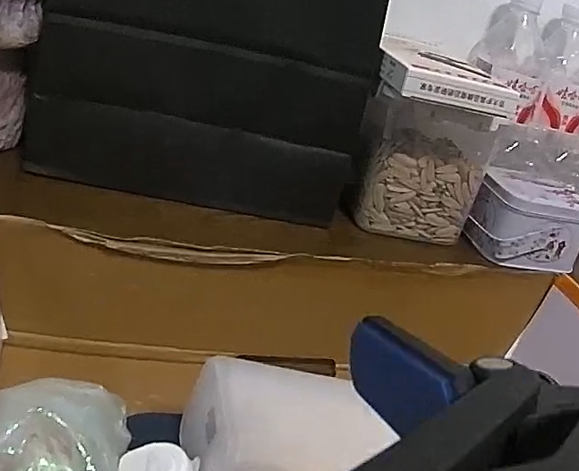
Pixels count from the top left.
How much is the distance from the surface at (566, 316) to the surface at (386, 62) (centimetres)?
23.1 centimetres
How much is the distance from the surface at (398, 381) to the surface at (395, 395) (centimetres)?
0.3 centimetres
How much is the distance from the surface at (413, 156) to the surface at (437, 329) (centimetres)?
19.5 centimetres
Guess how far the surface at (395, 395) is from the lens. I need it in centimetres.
12.8 centimetres
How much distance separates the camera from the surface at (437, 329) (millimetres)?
371 millimetres
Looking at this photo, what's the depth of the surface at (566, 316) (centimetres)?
37.2 centimetres
